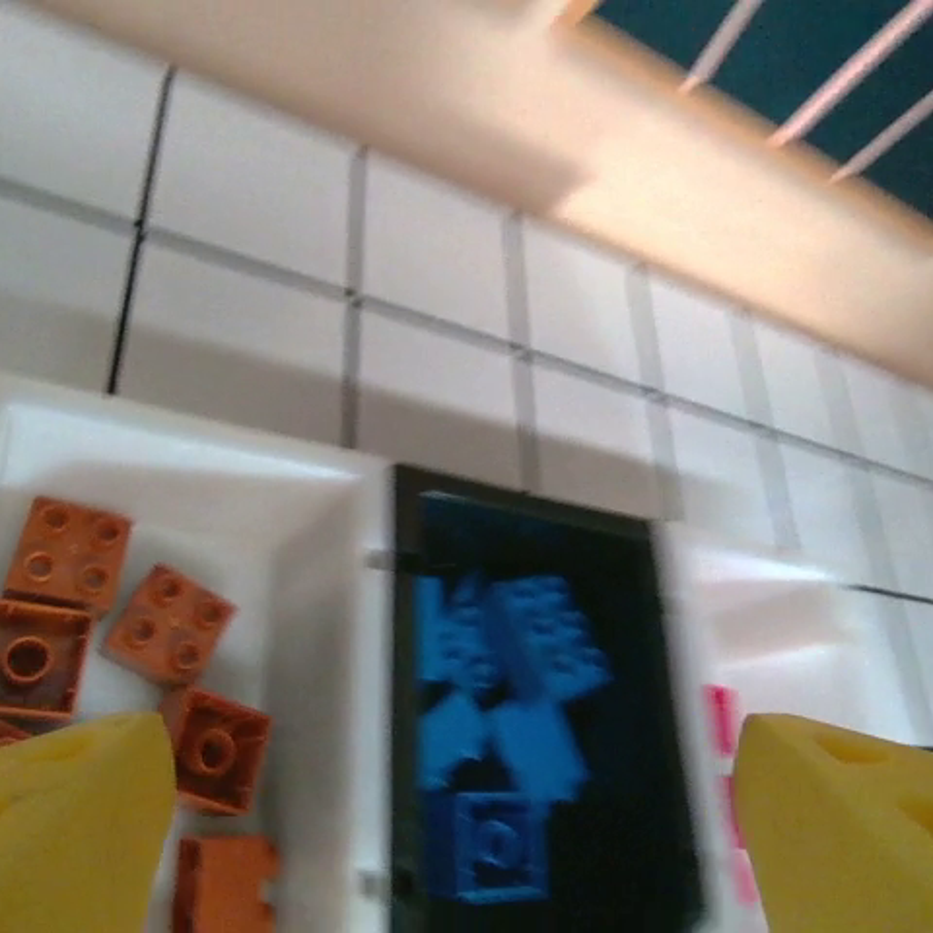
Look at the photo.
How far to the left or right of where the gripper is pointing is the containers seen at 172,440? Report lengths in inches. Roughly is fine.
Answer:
3 in to the left.
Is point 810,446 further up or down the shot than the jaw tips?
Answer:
Up.
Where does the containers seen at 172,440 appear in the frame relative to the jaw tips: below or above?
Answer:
Above.
